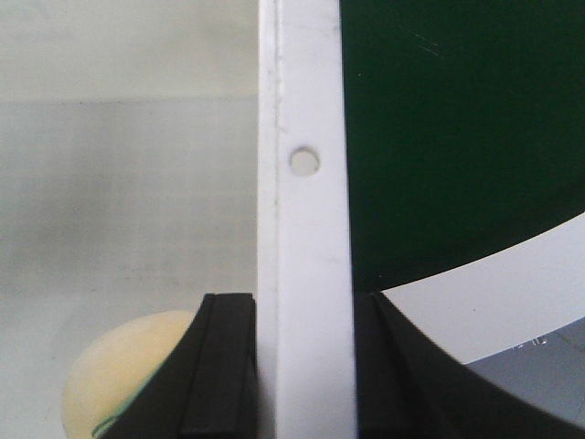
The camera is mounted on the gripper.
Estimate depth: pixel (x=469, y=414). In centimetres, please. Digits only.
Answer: 6.6
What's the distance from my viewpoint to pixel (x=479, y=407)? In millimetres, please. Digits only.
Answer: 68
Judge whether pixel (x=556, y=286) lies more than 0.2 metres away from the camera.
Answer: yes
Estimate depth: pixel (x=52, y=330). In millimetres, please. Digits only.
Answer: 312
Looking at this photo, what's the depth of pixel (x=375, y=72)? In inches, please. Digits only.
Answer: 16.4
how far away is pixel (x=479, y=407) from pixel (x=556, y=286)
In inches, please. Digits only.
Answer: 13.2
